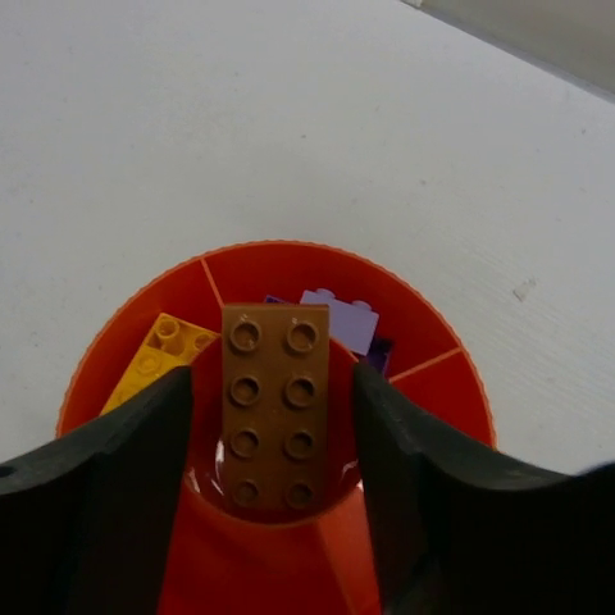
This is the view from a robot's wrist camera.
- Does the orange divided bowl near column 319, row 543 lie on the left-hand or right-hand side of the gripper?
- Right
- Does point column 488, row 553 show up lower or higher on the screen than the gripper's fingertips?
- Lower
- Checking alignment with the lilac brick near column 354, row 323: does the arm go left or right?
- Right
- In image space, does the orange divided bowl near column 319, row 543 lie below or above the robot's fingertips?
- Below
